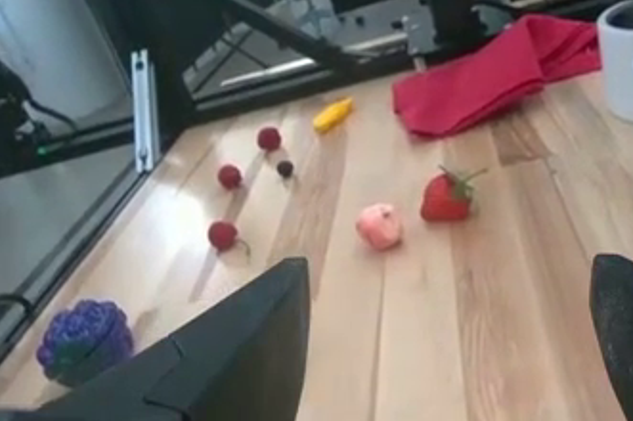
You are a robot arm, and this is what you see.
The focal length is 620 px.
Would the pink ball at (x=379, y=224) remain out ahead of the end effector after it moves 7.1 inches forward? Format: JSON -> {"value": true}
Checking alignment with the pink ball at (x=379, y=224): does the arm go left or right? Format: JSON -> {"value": "left"}
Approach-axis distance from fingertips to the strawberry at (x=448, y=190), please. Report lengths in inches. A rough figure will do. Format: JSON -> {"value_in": 12}
